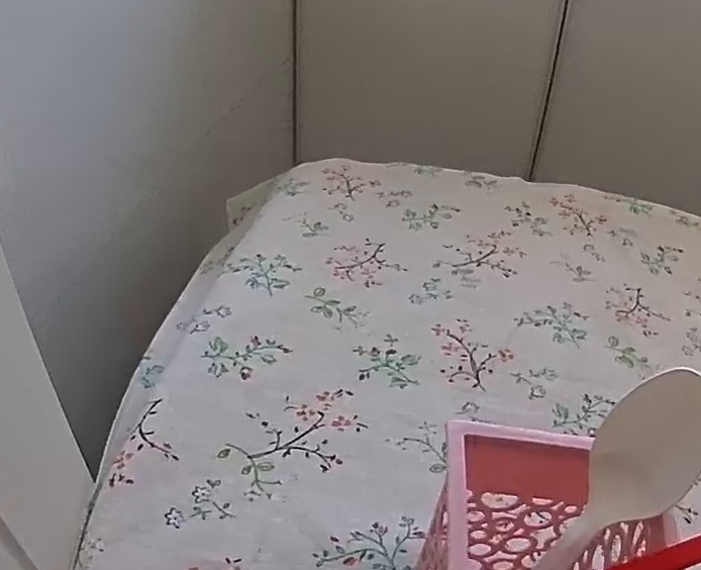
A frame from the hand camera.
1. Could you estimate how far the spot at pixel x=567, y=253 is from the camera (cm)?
48.0
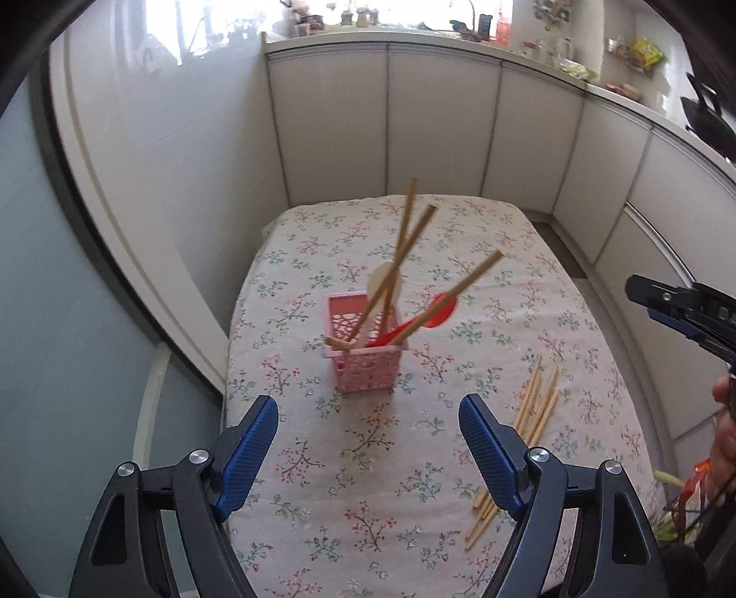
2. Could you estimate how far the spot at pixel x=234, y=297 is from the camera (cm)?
63.6
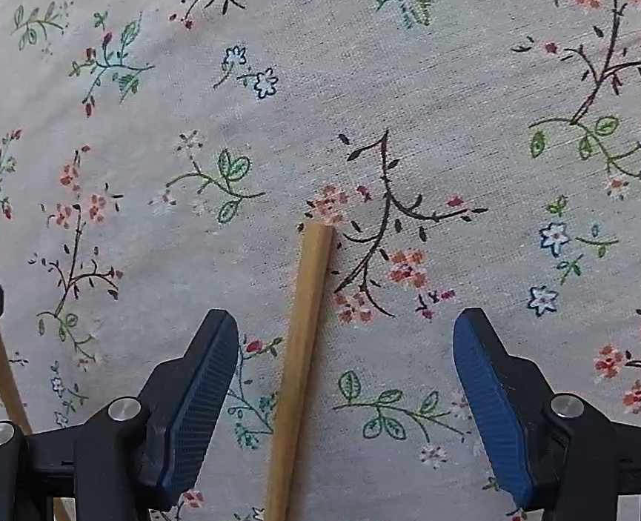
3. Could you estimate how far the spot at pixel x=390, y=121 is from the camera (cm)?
12.4
